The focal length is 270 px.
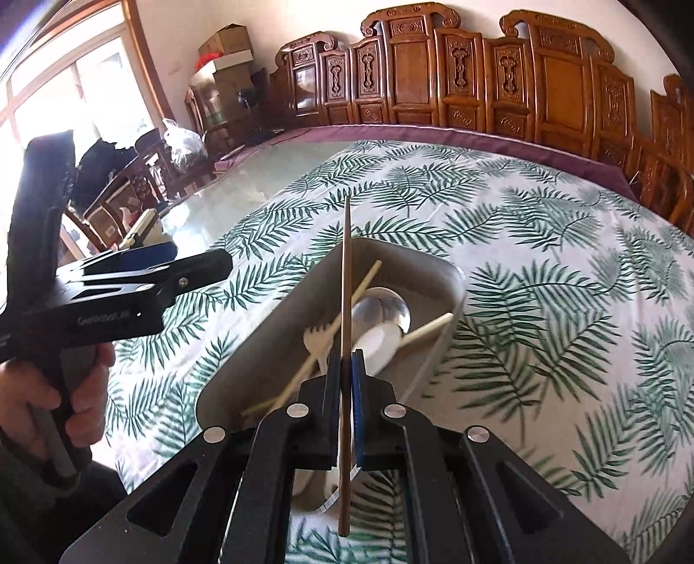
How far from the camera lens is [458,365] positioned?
19.5 centimetres

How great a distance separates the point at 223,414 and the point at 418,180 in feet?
1.398

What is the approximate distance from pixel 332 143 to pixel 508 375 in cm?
70.0

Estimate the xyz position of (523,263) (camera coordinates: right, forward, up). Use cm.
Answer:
(19.6, 24.5, 3.2)

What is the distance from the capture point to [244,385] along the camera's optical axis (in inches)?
7.64

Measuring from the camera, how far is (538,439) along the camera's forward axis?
0.135m

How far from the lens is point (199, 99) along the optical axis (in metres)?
1.257

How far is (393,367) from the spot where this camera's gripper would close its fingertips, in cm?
8.8

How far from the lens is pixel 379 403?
8.4 centimetres

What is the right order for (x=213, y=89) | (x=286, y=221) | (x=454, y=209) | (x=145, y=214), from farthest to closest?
(x=213, y=89)
(x=145, y=214)
(x=286, y=221)
(x=454, y=209)

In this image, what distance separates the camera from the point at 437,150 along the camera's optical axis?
491mm

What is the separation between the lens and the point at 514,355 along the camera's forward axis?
0.609ft

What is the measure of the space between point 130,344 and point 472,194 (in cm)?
56.1

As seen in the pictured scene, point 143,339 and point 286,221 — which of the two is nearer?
point 143,339

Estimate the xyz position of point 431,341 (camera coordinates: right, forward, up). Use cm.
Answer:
(7.0, 20.8, -4.0)

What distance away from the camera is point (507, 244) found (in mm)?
270

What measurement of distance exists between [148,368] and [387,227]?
1.172ft

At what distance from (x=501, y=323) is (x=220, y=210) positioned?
0.554 meters

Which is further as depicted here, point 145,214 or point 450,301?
point 145,214

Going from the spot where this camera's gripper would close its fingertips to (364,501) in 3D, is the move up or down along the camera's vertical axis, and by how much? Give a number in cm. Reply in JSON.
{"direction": "down", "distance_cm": 10.5}

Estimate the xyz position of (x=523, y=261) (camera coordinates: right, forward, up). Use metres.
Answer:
(0.197, 0.247, 0.035)

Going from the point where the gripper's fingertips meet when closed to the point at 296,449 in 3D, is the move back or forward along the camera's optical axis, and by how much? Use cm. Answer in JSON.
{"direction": "back", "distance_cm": 6.4}

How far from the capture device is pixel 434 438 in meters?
0.064

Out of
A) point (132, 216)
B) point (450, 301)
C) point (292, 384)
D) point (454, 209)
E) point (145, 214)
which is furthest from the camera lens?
point (132, 216)

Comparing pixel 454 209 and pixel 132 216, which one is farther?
pixel 132 216

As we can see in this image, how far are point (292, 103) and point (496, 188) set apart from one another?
1616 millimetres

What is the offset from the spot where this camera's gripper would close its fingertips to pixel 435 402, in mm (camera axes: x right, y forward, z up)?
(66, 50, -45)
